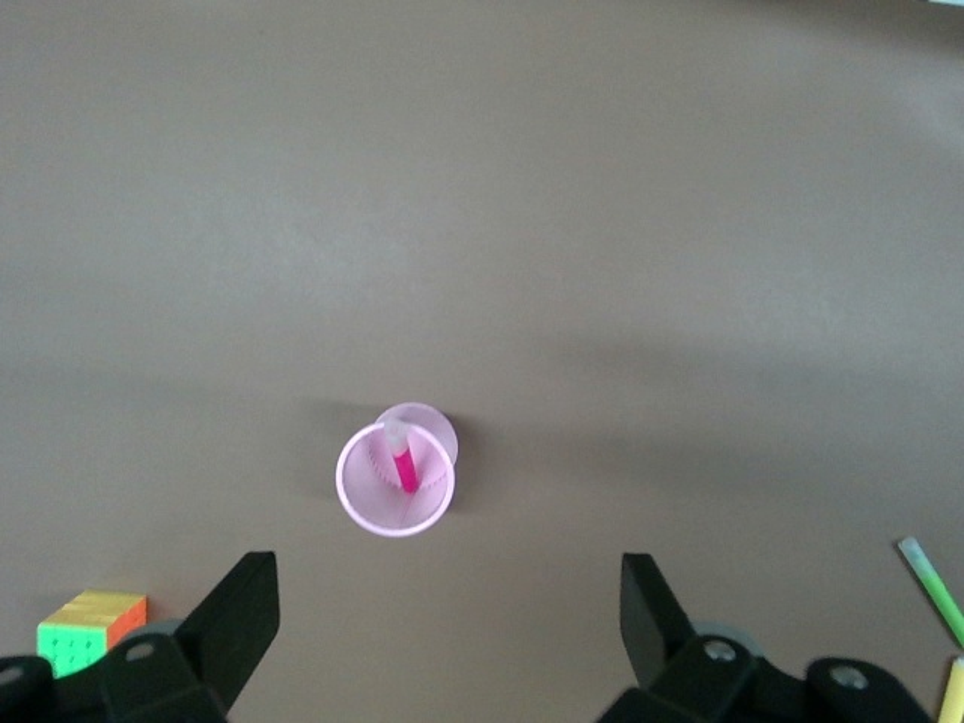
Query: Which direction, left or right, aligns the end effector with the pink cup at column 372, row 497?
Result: Left
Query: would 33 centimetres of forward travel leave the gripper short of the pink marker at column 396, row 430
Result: No
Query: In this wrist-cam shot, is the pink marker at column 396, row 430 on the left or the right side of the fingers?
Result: Left
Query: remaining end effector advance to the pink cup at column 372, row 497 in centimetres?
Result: 31.7 centimetres
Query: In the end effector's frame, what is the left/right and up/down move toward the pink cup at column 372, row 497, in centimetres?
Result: 8.5 centimetres left, then 7.4 centimetres down
